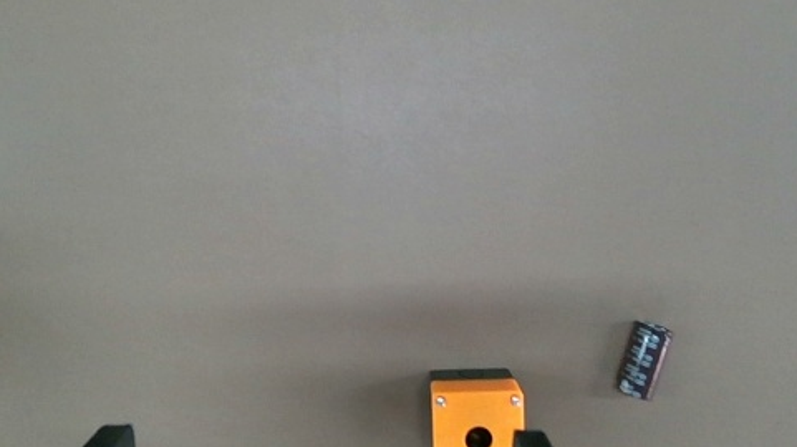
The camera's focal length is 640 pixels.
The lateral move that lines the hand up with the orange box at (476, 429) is 9.9 cm right.
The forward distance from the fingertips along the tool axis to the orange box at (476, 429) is 34.0 cm.
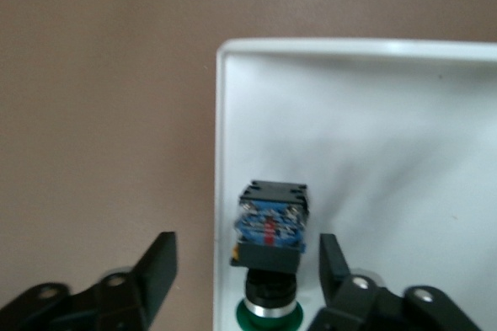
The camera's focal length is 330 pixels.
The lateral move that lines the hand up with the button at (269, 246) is 1.0 cm right.
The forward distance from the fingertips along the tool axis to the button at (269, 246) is 0.6 cm.
